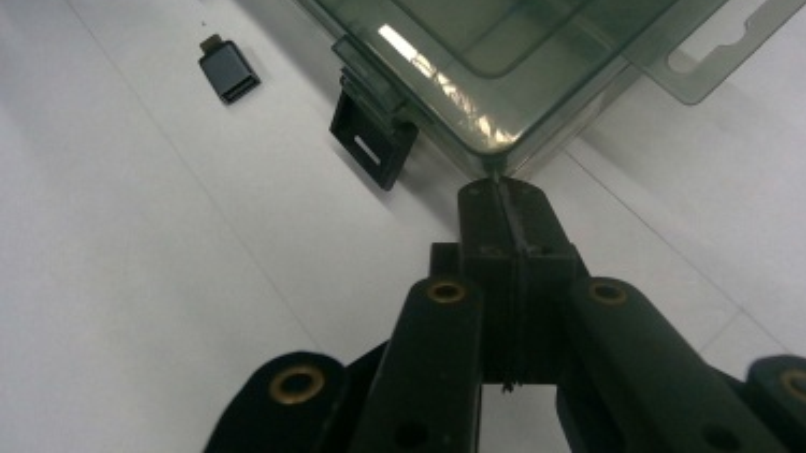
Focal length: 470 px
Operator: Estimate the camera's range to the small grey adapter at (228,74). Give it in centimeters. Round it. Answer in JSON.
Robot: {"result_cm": 16}
